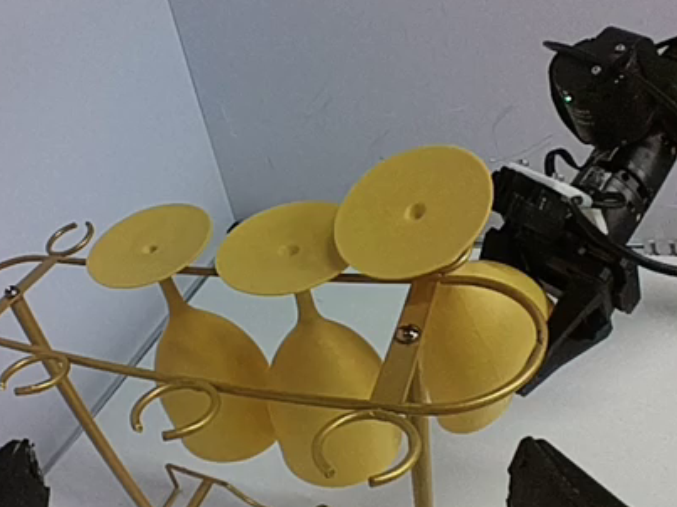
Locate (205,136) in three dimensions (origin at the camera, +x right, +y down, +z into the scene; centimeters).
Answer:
(-21.5, -18.8, 89.5)

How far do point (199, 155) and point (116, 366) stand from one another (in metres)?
0.697

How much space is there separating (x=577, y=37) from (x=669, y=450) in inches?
19.10

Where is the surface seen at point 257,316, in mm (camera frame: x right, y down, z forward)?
(-108, 86, 766)

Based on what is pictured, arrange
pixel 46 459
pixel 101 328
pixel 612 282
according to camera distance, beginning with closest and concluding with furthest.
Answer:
pixel 612 282 → pixel 46 459 → pixel 101 328

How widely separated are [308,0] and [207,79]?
0.219 meters

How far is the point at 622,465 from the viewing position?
0.479 meters

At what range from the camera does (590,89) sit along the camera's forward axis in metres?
0.323

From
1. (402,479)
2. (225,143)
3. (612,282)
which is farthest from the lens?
(225,143)

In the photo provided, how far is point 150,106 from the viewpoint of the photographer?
0.763 meters

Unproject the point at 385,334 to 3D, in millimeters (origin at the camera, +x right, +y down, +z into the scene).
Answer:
(58, 100, 697)

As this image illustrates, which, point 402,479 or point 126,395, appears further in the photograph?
point 126,395

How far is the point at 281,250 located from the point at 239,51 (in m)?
0.602

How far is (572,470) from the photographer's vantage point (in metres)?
0.086

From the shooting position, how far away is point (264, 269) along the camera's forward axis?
10.56 inches

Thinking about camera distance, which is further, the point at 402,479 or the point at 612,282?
the point at 402,479

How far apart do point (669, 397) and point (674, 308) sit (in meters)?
0.140

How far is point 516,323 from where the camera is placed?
24.8cm

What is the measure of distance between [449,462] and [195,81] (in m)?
0.661

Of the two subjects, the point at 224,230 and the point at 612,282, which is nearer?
the point at 612,282

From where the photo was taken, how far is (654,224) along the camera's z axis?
2.428 ft

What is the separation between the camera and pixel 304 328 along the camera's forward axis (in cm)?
31.0

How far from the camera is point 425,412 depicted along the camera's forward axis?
0.604 feet
